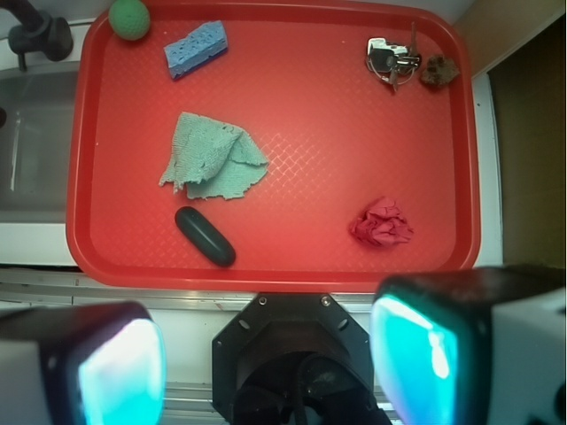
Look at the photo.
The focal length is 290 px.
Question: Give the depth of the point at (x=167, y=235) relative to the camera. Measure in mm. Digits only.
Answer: 289

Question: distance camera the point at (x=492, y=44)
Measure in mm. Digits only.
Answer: 268

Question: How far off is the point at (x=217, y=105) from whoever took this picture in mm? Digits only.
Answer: 300

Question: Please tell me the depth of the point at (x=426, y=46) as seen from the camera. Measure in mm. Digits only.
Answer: 310

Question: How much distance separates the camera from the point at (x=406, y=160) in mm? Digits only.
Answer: 302

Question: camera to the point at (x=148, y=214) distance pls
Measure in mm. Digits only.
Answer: 290

